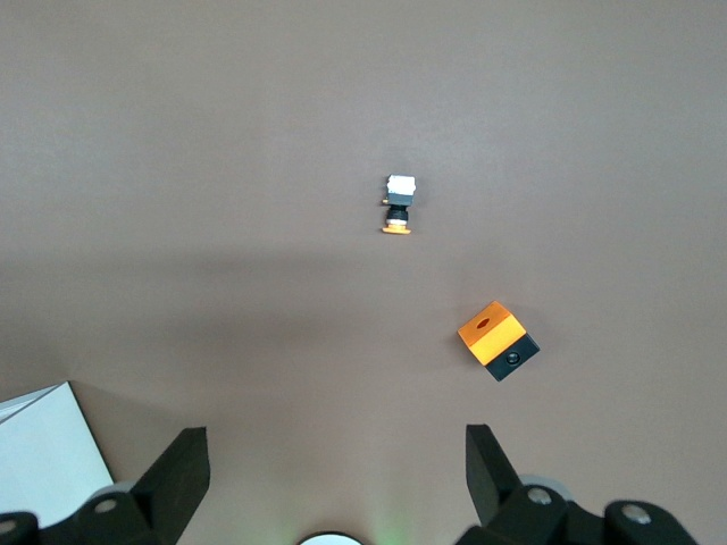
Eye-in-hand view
The nearer to the camera, of the spot at (308, 512) and the button seen at (399, 203), is the button seen at (399, 203).
The 3D distance between the button seen at (399, 203) and the spot at (566, 219) comes to 24 cm.
From the lens, the spot at (432, 461) is about 68 cm away.
Measured from the camera, the spot at (566, 219) is 61 cm away.
In this image, the depth of the spot at (633, 227) is roughly 61 cm.
From where the picture was taken, the spot at (115, 343) is about 64 cm away.
In camera coordinates, the spot at (707, 251) has a depth of 62 cm.
The real-world distance between the spot at (707, 251) and the spot at (633, 227) is approximately 11 cm.
